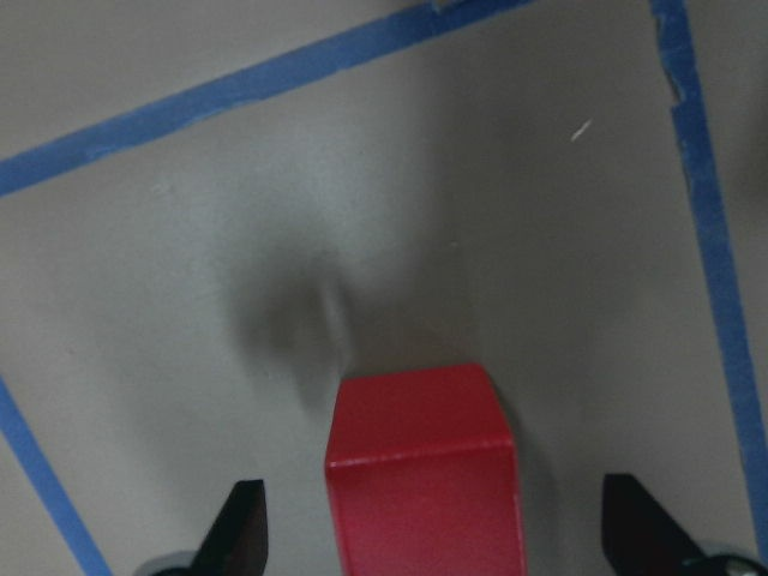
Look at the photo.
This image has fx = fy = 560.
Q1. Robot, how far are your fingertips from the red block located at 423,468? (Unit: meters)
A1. about 0.021 meters

